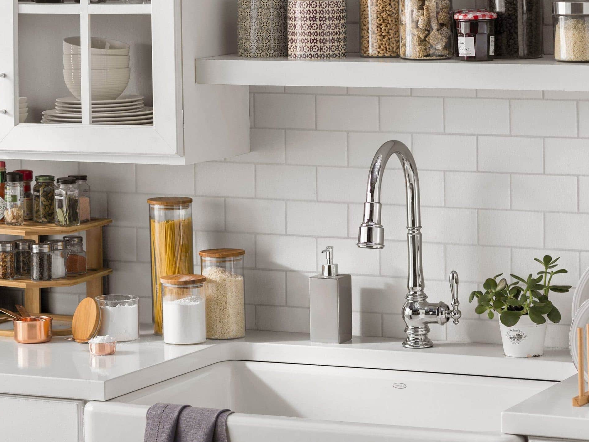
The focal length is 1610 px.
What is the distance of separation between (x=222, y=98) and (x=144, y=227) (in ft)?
1.86

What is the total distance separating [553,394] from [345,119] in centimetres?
102

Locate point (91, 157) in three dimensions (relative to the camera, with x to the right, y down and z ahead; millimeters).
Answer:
(-453, -143, 3596)

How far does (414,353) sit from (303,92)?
2.29ft

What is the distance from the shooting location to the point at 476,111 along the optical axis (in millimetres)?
3615

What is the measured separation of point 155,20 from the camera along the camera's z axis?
11.2 ft

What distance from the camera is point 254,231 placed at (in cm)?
400

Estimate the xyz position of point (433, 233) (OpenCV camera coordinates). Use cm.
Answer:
(32, 3, 375)

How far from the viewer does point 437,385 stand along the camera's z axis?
11.5ft

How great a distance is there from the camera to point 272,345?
3.78 m

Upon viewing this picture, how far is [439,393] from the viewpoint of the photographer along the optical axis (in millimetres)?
3512

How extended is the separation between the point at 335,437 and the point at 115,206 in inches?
59.7

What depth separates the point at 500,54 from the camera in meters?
3.26

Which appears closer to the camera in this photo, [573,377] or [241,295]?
[573,377]

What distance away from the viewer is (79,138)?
3.57m

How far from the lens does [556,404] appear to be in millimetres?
2934

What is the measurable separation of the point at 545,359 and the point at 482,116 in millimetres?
564

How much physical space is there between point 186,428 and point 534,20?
3.56ft

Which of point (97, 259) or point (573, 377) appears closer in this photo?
point (573, 377)

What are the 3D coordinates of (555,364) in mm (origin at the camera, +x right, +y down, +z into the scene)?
(558, 306, 3425)

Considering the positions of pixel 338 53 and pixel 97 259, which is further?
pixel 97 259
